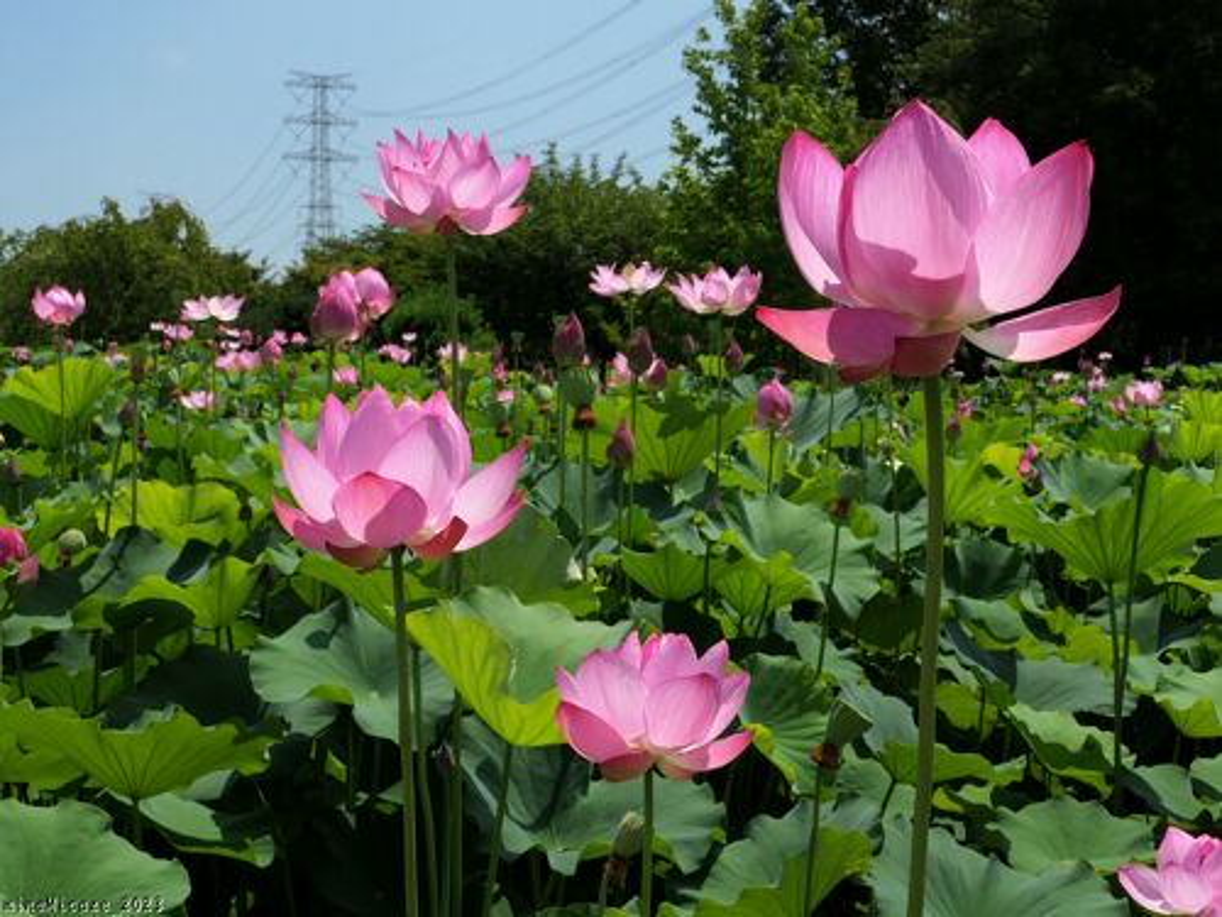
Query: For a two-finger grasp, how wide is the large pink lotus flower at (934, 248)?
Result: About 17 cm
Query: From the camera, how far is the large pink lotus flower at (934, 248)?
Result: About 127 cm
